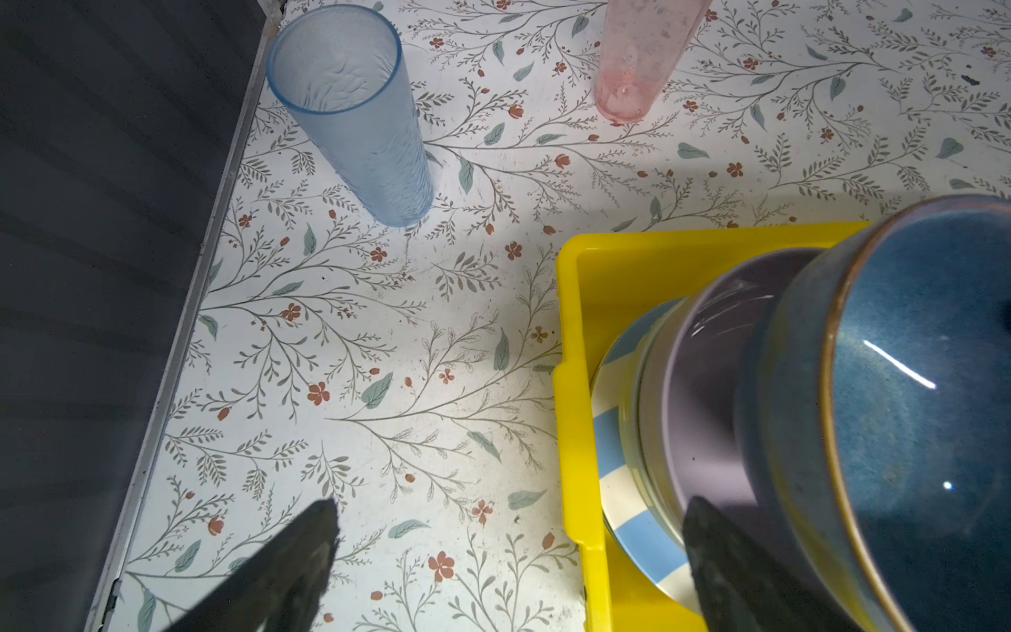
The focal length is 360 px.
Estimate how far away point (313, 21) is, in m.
0.23
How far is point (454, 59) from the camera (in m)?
0.40
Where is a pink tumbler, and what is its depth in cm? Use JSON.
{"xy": [647, 27], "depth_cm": 27.6}
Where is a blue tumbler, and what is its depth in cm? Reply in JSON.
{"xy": [338, 80], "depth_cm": 26.8}
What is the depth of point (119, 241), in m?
0.31
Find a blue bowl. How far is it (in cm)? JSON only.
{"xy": [872, 406], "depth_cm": 16.2}
